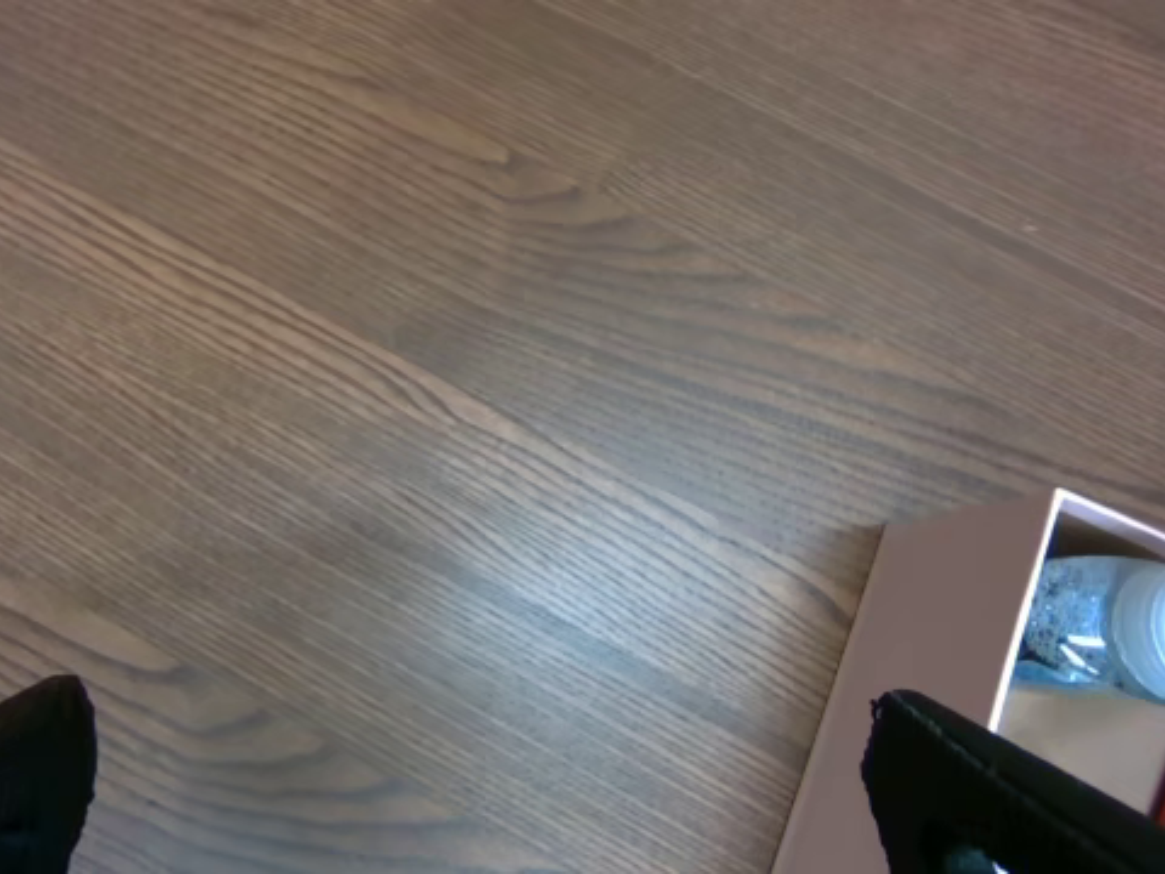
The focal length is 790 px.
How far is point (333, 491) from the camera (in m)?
0.35
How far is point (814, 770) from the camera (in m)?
0.33
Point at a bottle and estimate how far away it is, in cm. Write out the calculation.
Position in the image: (1141, 627)
Edges: (1136, 694), (1157, 565)
Size in pixels = sqrt((1157 - 1136)**2 + (694 - 565)**2) = 131 px
Physical size ~ 4.1 cm
Distance from the camera = focal length * physical size / size in pixels = 790 * 4.1 / 131 = 24.7 cm
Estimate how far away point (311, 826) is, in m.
0.32
